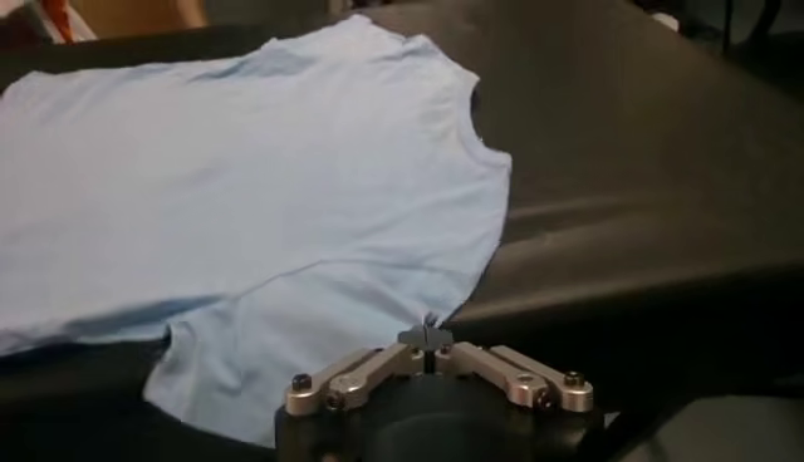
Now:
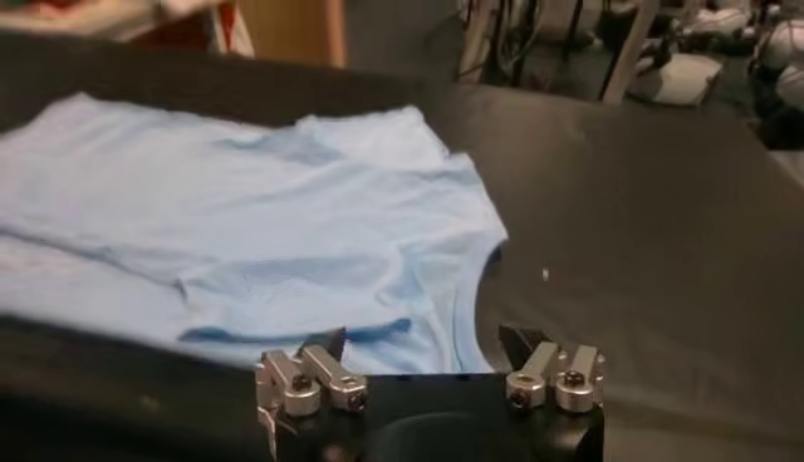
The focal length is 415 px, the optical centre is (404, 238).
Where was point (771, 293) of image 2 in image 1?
[661, 103]
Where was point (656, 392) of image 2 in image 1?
[600, 197]
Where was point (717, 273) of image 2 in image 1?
[618, 100]
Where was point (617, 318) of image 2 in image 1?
[553, 156]
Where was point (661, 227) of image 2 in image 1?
[563, 80]
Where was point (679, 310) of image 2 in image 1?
[598, 136]
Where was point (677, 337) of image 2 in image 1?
[603, 154]
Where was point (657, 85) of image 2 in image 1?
out of view
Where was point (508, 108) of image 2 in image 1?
[398, 20]
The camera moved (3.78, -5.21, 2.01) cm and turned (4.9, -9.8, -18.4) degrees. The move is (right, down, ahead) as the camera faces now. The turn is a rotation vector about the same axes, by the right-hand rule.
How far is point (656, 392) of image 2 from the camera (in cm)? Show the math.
Match in image 1: (600, 197)
Lens distortion: small
With the camera's turn undone = (600, 197) rotated by (-4.9, 9.8, 18.4) degrees = (692, 313)
Parallax in y = 313 - 392 = -79 px
Pixels from centre = 313 - 238 = 75 px
Depth = (focal length * move down - pixels from centre * move ahead) / parallax = (415 * (-5.21) - 75 * 2.01) / (-79) = (-2162.15 - 150.75) / (-79) = -2312.9 / (-79) = 29.3 cm
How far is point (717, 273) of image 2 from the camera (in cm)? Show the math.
Match in image 1: (618, 100)
Lens distortion: small
With the camera's turn undone = (618, 100) rotated by (-4.9, 9.8, 18.4) degrees = (743, 217)
Parallax in y = 217 - 273 = -56 px
Pixels from centre = 217 - 238 = -21 px
Depth = (focal length * move down - pixels from centre * move ahead) / parallax = (415 * (-5.21) - (-21) * 2.01) / (-56) = (-2162.15 - (-42.21)) / (-56) = -2119.94 / (-56) = 37.9 cm
